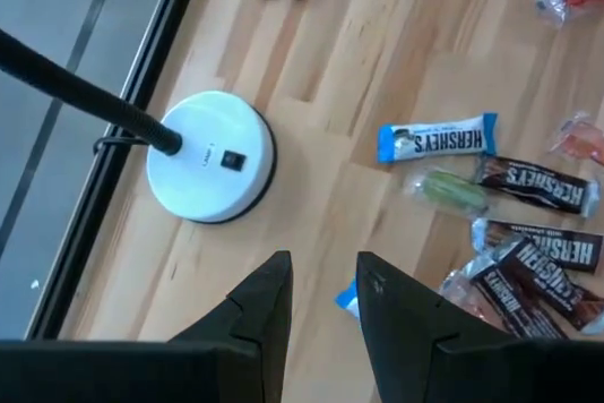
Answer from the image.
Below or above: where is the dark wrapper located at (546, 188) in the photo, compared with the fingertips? Above
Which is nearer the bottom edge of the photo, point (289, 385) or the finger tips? Point (289, 385)
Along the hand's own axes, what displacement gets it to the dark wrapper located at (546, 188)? Right: 0.176 metres / down: 0.023 metres / forward: 0.161 metres
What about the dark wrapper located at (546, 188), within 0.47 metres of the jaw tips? Yes
